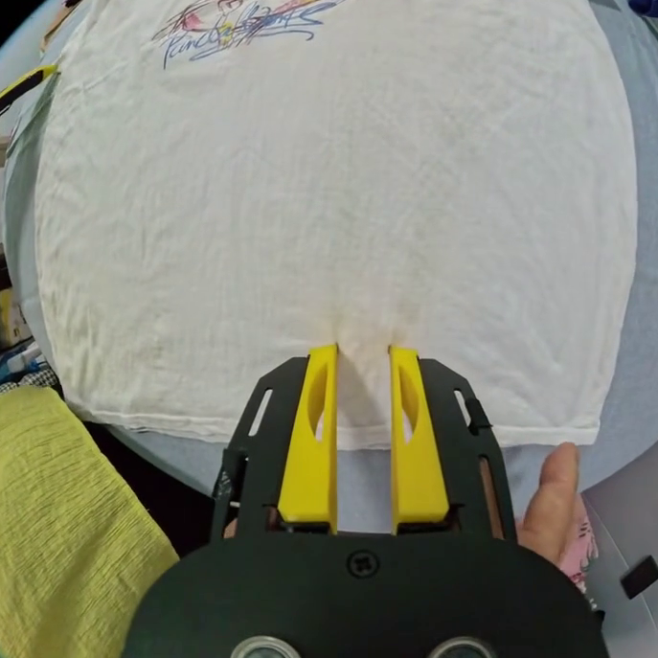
### Where along the depth axis is point x=539, y=244, counting from the camera? Answer in a sentence.
That's 10.5 inches.

### Does the camera see point x=208, y=444 from a shorter distance than point x=454, y=177?
Nope

### How far away does point x=293, y=145 sit from the point where this was shot? Tell me briefly.
Somewhere near 11.0 inches.

### Please report the distance between the lens and point x=260, y=254. Answer in a sentence.
I'd estimate 12.8 inches.

